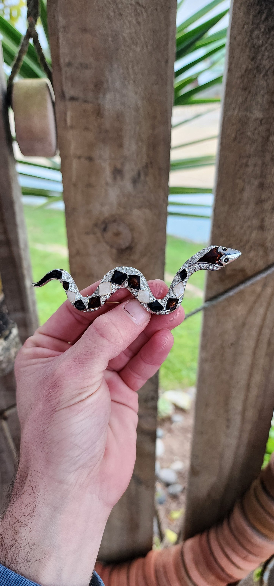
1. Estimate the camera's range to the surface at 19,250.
44.6 centimetres
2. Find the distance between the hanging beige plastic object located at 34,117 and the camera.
36.2 centimetres
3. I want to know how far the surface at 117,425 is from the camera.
43.7 centimetres
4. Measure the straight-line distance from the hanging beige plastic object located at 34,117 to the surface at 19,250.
15.0 centimetres
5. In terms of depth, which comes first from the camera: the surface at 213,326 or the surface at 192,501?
the surface at 213,326
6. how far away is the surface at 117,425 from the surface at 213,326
15.9 centimetres
